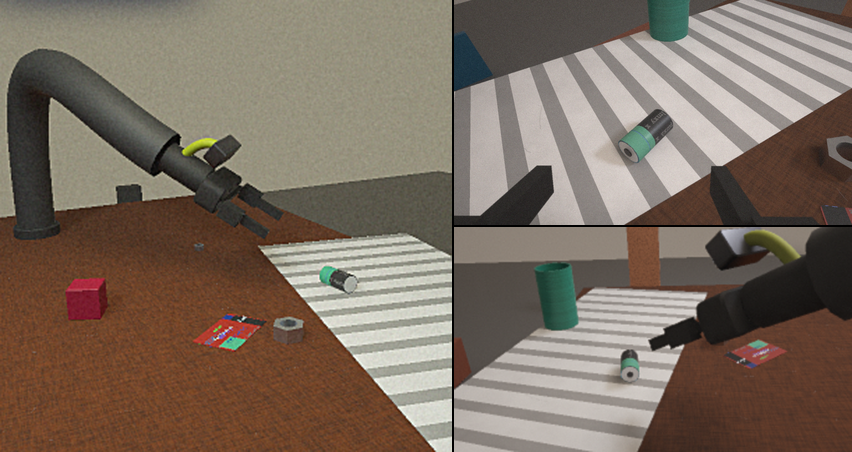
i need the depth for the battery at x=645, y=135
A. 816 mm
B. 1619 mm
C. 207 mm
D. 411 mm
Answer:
C. 207 mm
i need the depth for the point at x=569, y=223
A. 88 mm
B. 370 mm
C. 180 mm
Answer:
C. 180 mm
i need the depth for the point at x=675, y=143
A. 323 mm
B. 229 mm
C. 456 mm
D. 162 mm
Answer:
B. 229 mm
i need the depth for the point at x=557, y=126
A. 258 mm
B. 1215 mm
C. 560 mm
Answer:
A. 258 mm
